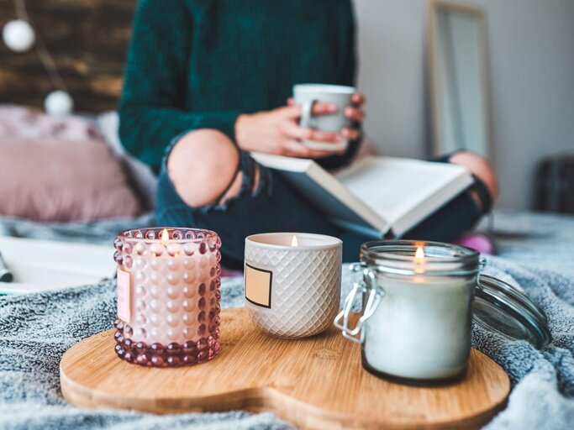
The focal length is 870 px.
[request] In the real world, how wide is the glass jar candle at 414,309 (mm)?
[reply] Best guess: 93 mm.
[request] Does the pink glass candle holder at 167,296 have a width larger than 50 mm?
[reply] Yes.
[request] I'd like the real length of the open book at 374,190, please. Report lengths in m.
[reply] It's 0.270 m long.
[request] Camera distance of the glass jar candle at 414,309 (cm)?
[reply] Roughly 63.0 cm from the viewpoint.
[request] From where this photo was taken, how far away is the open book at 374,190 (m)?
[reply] It's 1.151 m away.
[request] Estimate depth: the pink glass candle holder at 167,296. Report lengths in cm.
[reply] I'd estimate 66.2 cm.
